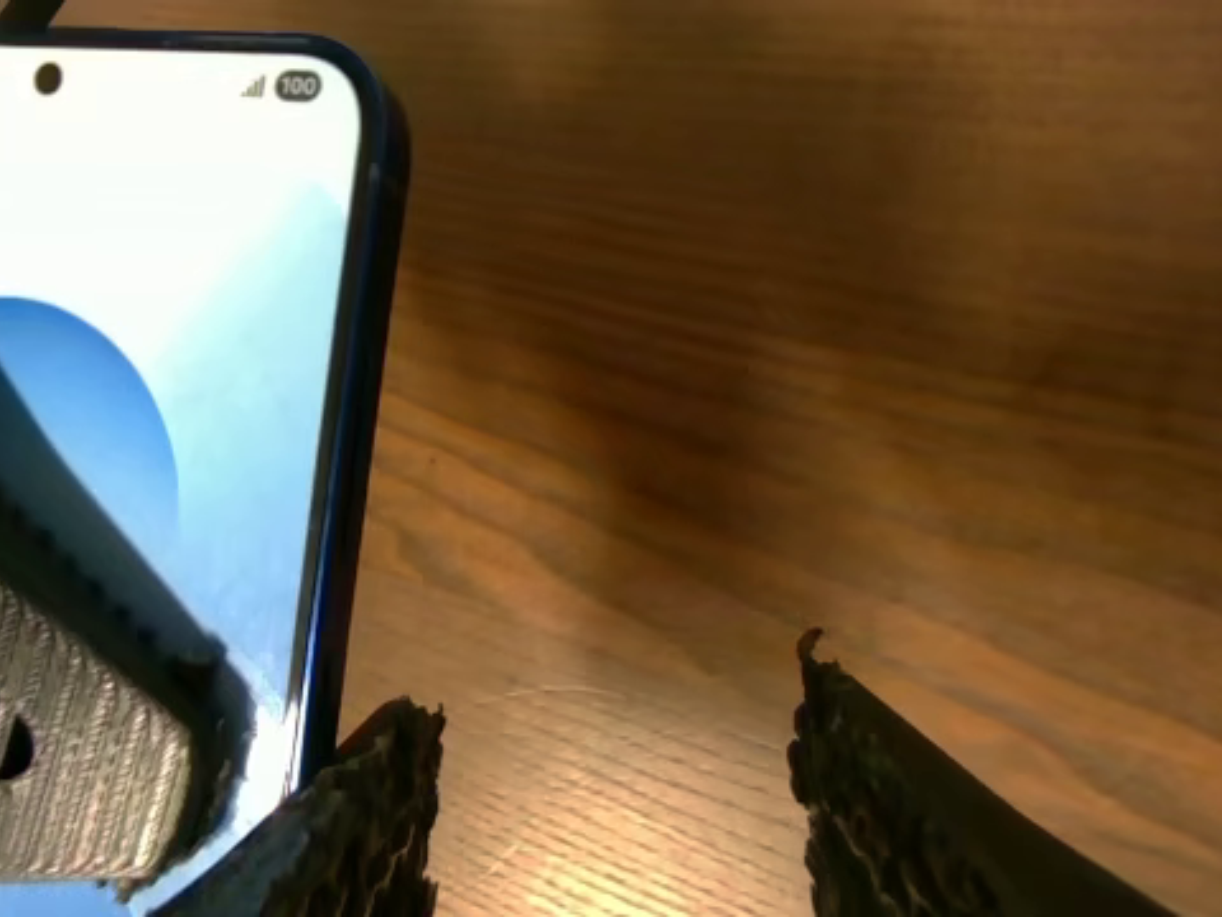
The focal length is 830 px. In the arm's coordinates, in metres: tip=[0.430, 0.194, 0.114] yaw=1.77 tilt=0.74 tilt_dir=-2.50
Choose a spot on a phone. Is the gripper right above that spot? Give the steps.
Phone: pixel (90, 207)
Spot straight below the gripper: (755, 698)
Error right in the image: about -0.042 m
Error up in the image: about 0.059 m
Image right, in the arm's axes = (cos(yaw), sin(yaw)) = (cos(1.77), sin(1.77)) = (-0.198, 0.980)
Image up, in the arm's axes = (-sin(yaw), cos(yaw)) = (-0.980, -0.198)
Move = error right * image right + error up * image up = -0.042 * (-0.198, 0.980) + 0.059 * (-0.980, -0.198) = (-0.050, -0.053) m
Goal = tip + move = (0.430, 0.194) + (-0.050, -0.053) = (0.380, 0.141) m
Distance to move = sqrt((-0.050)^2 + (-0.053)^2) = 0.073 m
Lined up (within 0.02 m)? 0.073 >= 0.02, so no
